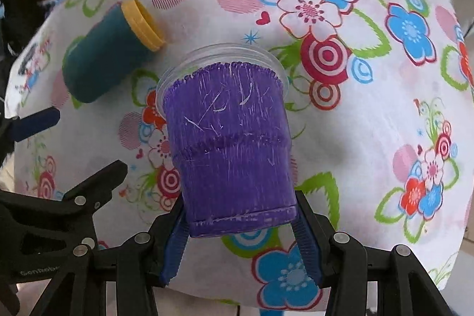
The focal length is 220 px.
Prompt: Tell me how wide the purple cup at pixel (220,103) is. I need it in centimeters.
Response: Just about 5.5cm.

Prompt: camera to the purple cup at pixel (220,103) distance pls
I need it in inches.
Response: Roughly 3.4in.

